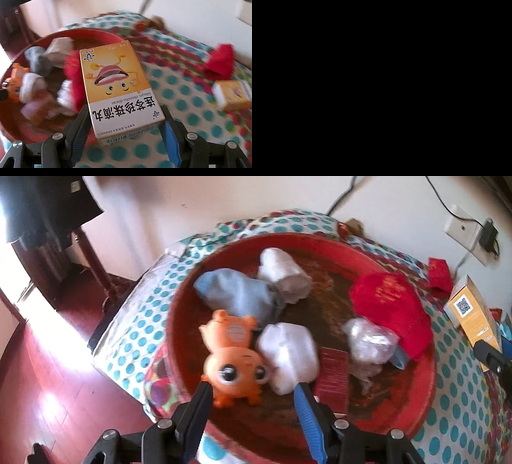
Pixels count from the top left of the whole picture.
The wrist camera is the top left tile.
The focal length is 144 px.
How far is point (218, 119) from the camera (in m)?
0.211
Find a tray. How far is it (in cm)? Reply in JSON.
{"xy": [8, 123], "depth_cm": 20.2}
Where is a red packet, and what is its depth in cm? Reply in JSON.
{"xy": [220, 61], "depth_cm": 26.2}
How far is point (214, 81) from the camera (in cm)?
27.3
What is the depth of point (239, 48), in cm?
29.3
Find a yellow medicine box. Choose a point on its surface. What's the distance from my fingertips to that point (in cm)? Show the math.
Where the fingertips would meet: at (126, 110), depth ≈ 12.9 cm
Yellow medicine box: at (116, 86), depth ≈ 10.7 cm
Ahead = object depth − fingertip depth = 10.7 − 12.9 = -2.2 cm
Right of the fingertips ≈ -0.8 cm
Down from the fingertips ≈ -2.5 cm
Total distance = √(ahead² + right² + down²) = √((-2.2)² + (-0.8)² + (-2.5)²) = 3.4 cm
